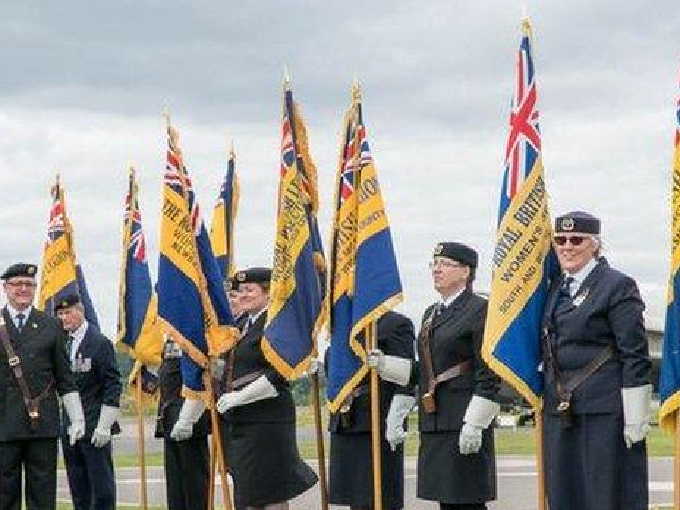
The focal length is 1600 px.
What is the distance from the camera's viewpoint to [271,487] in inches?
431

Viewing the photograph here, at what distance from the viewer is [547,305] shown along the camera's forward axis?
873 centimetres

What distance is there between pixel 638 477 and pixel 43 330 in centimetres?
451

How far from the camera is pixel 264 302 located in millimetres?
11201

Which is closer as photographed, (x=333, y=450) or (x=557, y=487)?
(x=557, y=487)

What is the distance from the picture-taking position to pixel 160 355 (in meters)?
13.1

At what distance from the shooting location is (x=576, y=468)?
839 centimetres

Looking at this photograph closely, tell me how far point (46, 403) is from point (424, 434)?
9.36ft

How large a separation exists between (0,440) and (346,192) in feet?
9.47

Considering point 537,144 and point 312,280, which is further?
point 312,280

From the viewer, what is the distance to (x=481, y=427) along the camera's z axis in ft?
29.0

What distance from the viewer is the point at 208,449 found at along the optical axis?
505 inches

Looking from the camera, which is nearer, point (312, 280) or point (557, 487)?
point (557, 487)

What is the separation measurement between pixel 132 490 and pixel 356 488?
400 inches

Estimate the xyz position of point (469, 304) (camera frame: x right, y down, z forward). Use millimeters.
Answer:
(757, 287, 9349)

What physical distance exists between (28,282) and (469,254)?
329cm

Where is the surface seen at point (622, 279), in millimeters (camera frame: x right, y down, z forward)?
(1482, 128, 8433)

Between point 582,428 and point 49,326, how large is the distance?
4.16m

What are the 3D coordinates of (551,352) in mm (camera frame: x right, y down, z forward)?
(1134, 522, 8579)

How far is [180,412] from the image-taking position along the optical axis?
39.4 feet

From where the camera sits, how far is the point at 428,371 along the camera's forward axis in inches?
369
